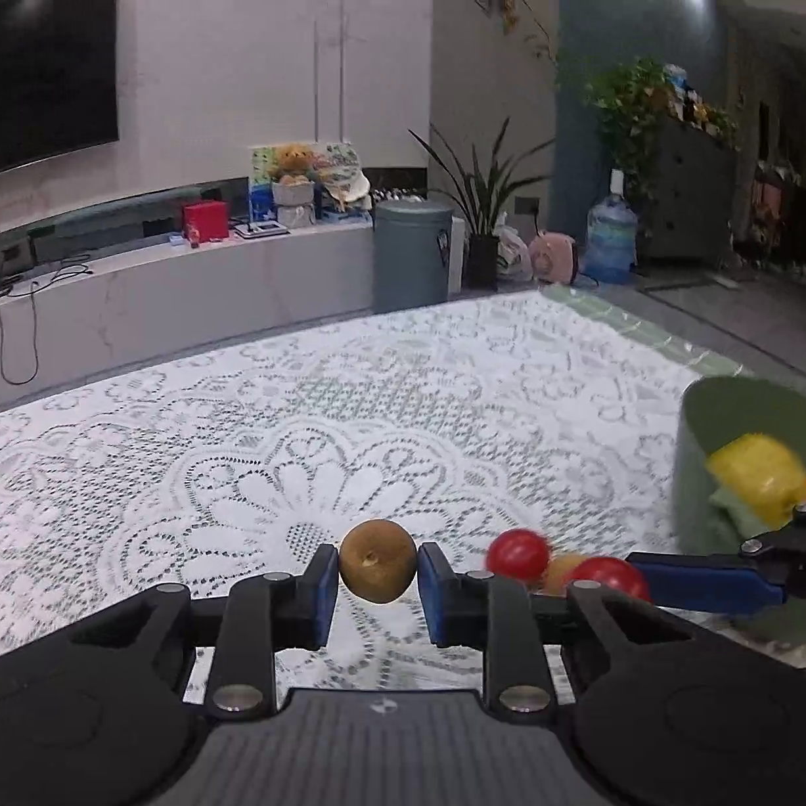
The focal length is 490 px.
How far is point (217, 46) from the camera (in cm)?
115.9
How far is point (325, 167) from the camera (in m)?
1.55
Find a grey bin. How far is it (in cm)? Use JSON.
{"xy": [411, 241], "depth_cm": 141.3}
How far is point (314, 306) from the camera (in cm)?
158.0
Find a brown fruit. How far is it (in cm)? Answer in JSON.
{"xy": [378, 552], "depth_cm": 14.5}
